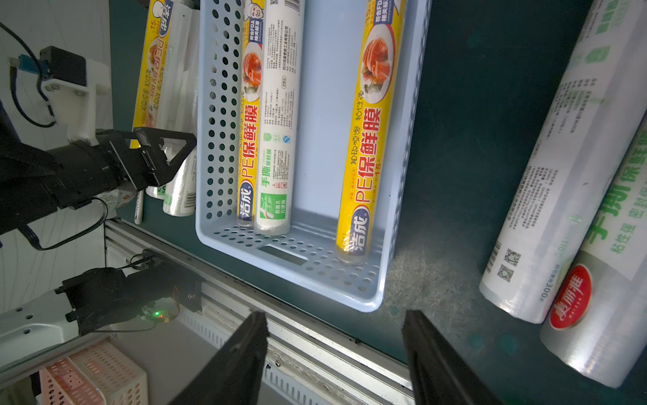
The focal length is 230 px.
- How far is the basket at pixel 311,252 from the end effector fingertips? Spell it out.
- eighteen centimetres
